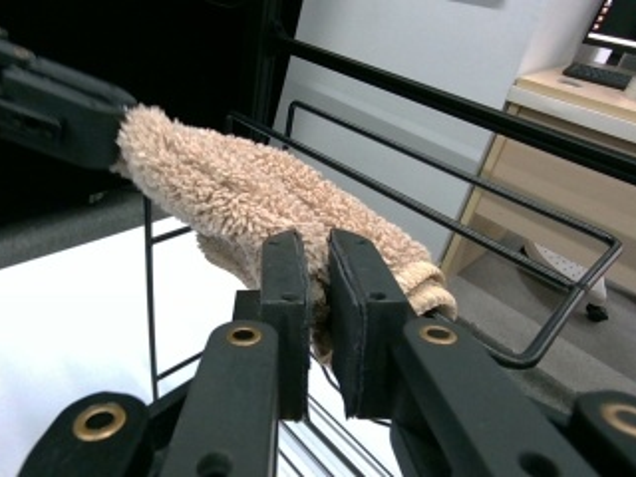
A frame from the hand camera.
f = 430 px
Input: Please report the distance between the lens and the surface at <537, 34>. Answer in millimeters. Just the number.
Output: 1156
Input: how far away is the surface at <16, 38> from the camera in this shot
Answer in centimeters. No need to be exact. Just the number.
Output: 104
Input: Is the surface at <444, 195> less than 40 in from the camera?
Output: No
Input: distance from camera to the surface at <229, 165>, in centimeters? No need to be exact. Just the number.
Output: 13
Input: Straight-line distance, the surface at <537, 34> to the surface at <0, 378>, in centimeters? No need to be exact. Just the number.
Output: 133
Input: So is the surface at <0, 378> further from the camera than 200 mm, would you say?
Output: Yes
